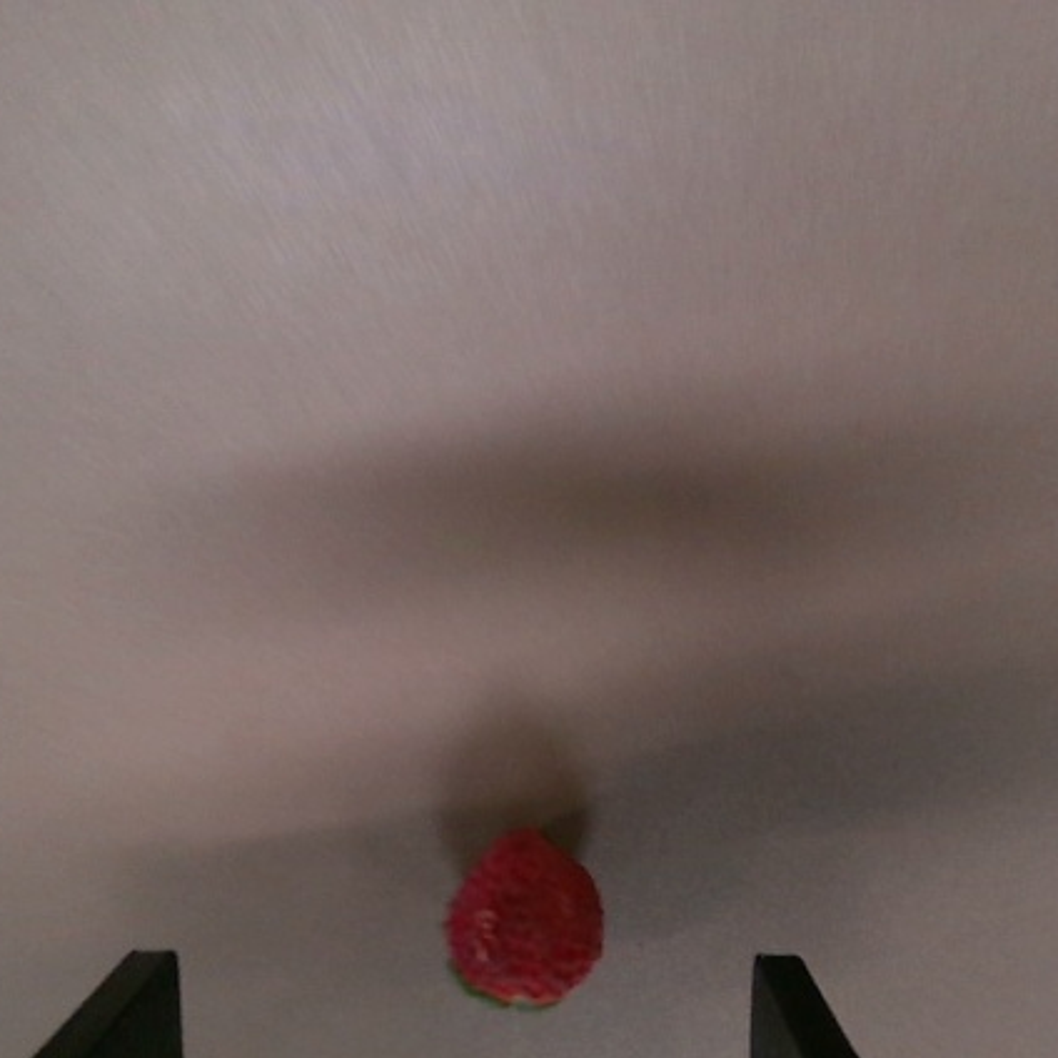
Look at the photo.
| the strawberry aperture needed | 2.9 centimetres |
| depth at the strawberry | 17.9 centimetres |
